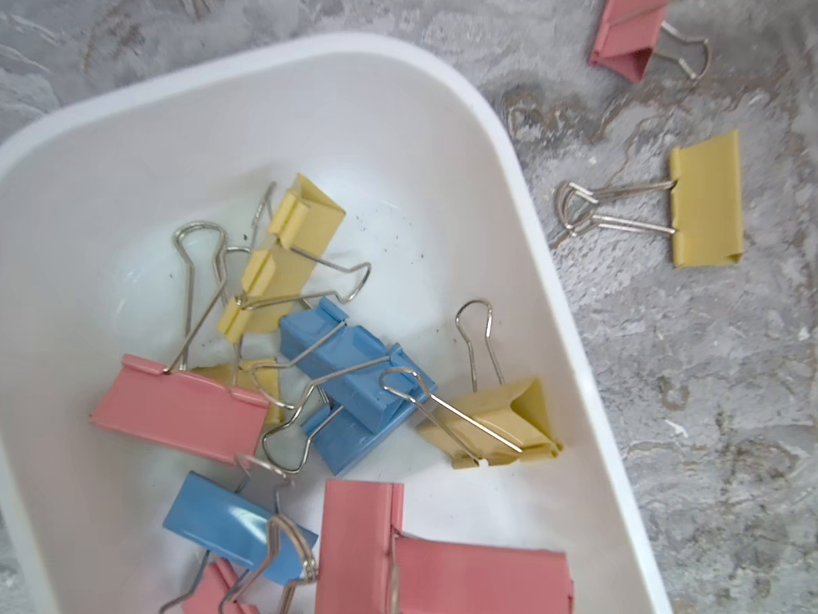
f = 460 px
- Does a push to the right in the image carry the pink clip at (x=200, y=416) away from or toward the yellow clip at (x=706, y=165)?
- Toward
- Which way would a fan aimed from the yellow clip at (x=706, y=165) at the pink clip at (x=200, y=416) push the air, left or right as seen by the camera?
- Left
